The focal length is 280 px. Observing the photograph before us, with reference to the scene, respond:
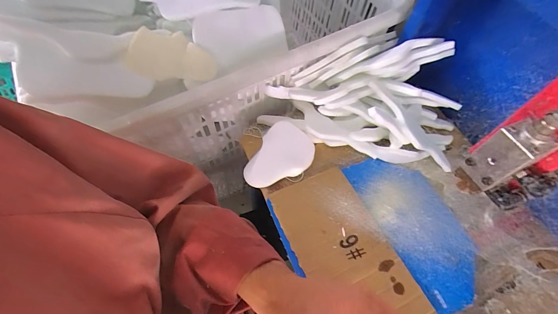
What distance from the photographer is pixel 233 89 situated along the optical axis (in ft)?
1.640

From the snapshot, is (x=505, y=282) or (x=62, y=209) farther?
(x=505, y=282)

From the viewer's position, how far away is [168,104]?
48.0cm

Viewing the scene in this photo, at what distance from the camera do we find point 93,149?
0.269 m

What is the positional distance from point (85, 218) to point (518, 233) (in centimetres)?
68.8

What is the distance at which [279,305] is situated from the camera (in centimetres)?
23.1

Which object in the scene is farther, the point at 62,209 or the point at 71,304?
the point at 62,209

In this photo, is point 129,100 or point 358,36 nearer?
point 129,100

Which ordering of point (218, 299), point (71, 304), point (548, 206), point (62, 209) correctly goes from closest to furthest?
point (71, 304), point (62, 209), point (218, 299), point (548, 206)

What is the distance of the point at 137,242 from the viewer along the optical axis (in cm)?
25.3

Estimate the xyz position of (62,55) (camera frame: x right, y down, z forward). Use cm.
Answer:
(-34.6, -16.2, 44.0)

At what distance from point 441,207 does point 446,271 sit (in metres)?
0.122

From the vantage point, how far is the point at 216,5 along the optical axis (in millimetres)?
524

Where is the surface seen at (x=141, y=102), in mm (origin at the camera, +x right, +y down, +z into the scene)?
(-233, -92, 466)

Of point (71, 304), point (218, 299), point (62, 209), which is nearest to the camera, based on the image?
point (71, 304)

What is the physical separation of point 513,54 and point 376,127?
0.874 ft

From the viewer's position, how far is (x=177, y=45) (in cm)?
48.1

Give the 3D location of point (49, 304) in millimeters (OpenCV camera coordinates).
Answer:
(-147, 95, 177)

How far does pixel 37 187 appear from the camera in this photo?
0.668ft

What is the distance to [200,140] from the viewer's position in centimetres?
65.2

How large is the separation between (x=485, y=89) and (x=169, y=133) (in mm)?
659

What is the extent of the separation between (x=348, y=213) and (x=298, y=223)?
0.095m

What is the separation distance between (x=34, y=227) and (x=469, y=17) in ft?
2.479
